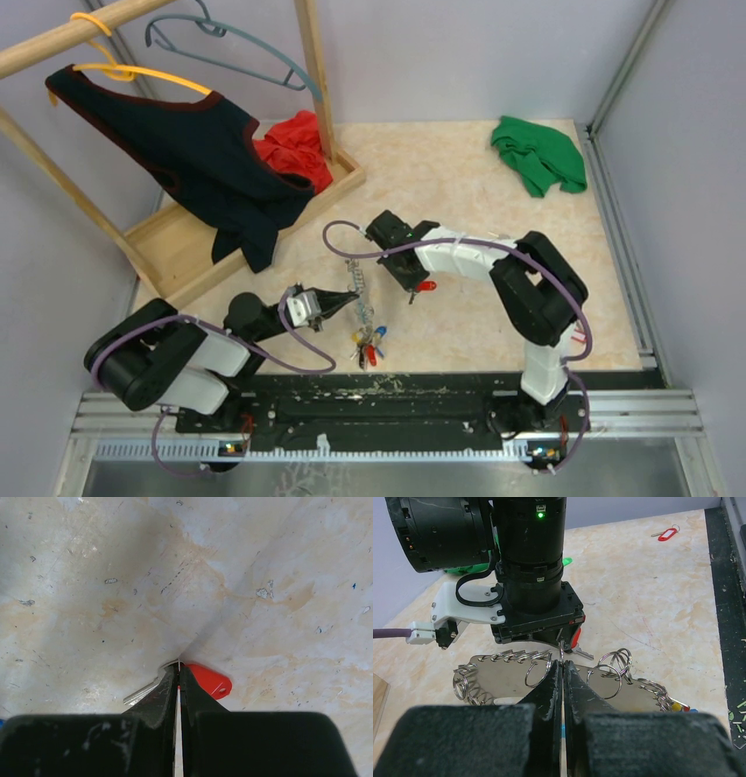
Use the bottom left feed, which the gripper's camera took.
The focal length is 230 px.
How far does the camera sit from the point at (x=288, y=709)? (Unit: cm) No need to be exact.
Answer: 20 centimetres.
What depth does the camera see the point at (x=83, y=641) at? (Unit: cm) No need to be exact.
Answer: 13 centimetres.
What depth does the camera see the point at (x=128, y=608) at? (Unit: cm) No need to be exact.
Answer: 12 centimetres.
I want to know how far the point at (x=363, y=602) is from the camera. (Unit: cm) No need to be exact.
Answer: 15 centimetres.
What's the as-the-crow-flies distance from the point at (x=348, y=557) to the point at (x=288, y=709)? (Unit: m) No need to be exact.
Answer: 0.13 metres.
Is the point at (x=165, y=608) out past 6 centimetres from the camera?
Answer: Yes.
